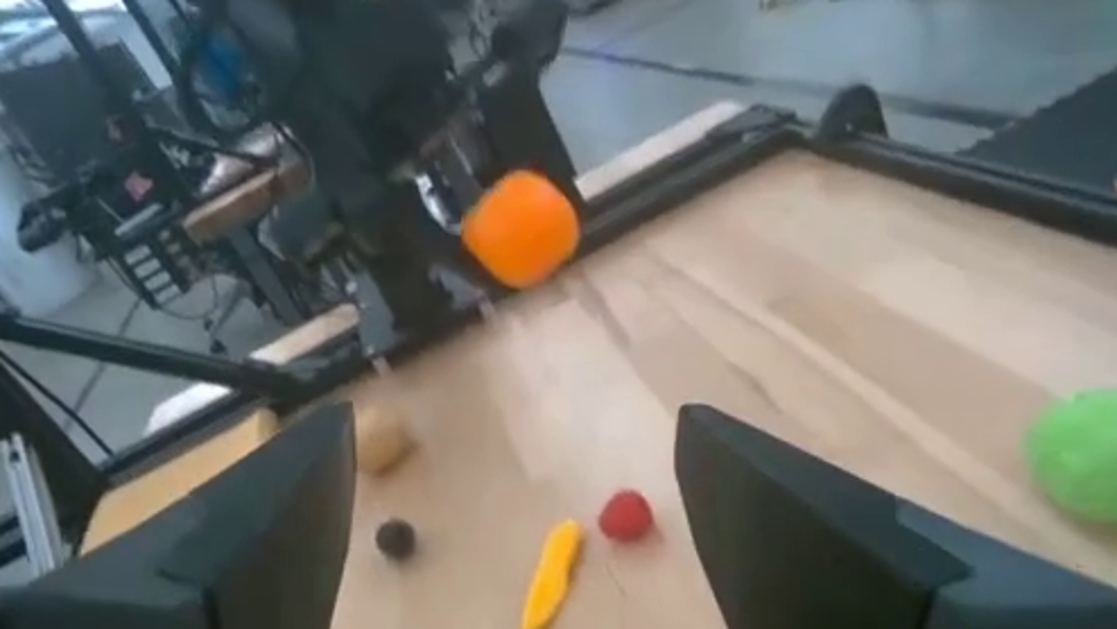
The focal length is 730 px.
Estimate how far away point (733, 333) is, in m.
0.471
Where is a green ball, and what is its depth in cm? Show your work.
Position in the image: (1106, 437)
Edge pixels: (1104, 390), (1104, 521)
Size in the image = 521 - 390 = 131 px
Physical size: about 4.8 cm
Depth = focal length * physical size / size in the image = 730 * 4.8 / 131 = 26.7 cm
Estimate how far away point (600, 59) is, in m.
4.546
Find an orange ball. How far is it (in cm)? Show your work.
Position in the image: (518, 225)
Edge pixels: (485, 268), (560, 193)
Size in the image = sqrt((560 - 485)^2 + (268 - 193)^2) = 106 px
Physical size: about 5.1 cm
Depth = focal length * physical size / size in the image = 730 * 5.1 / 106 = 35.1 cm
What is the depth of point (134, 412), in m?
2.941
